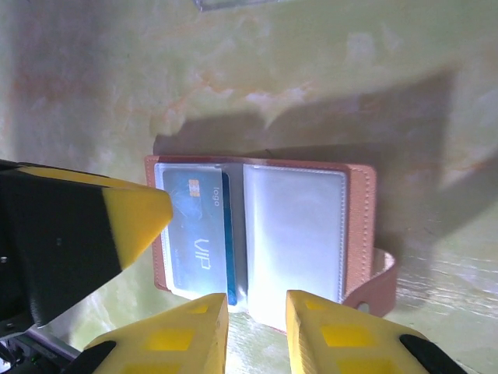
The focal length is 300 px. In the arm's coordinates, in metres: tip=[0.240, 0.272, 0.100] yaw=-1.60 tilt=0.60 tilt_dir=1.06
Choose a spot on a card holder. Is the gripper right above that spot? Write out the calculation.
Card holder: at (303, 214)
Where the gripper would land: (328, 237)
Gap right in the picture ≈ -0.013 m
Gap up in the picture ≈ 0.010 m
Picture right, in the arm's axes = (cos(yaw), sin(yaw)) = (cos(-1.60), sin(-1.60)) = (-0.029, -1.000)
Picture up, in the arm's axes = (-sin(yaw), cos(yaw)) = (1.000, -0.029)
Move = gap right × picture right + gap up × picture up = -0.013 × (-0.029, -1.000) + 0.010 × (1.000, -0.029) = (0.010, 0.013) m
Target = tip + move = (0.240, 0.272) + (0.010, 0.013) = (0.250, 0.285) m
Distance to move = √(0.010² + 0.013²) = 0.016 m
Lined up (within 0.02 m)? 0.016 < 0.02, so yes
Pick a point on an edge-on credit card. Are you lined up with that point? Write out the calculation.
Edge-on credit card: at (199, 239)
Where the gripper would land: (328, 237)
Gap right in the picture ≈ -0.085 m
Gap up in the picture ≈ -0.014 m
Picture right, in the arm's axes = (cos(yaw), sin(yaw)) = (cos(-1.60), sin(-1.60)) = (-0.029, -1.000)
Picture up, in the arm's axes = (-sin(yaw), cos(yaw)) = (1.000, -0.029)
Move = gap right × picture right + gap up × picture up = -0.085 × (-0.029, -1.000) + (-0.014) × (1.000, -0.029) = (-0.012, 0.085) m
Target = tip + move = (0.240, 0.272) + (-0.012, 0.085) = (0.228, 0.357) m
Distance to move = √((-0.012)² + 0.085²) = 0.086 m
Lined up (within 0.02 m)? 0.086 ≥ 0.02, so no
